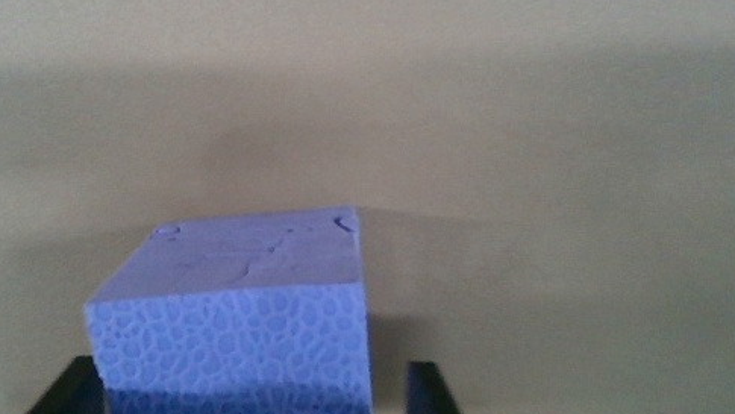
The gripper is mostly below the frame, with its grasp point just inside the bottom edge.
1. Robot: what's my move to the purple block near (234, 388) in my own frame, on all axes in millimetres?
left: 2 mm; up: 21 mm; back: 40 mm
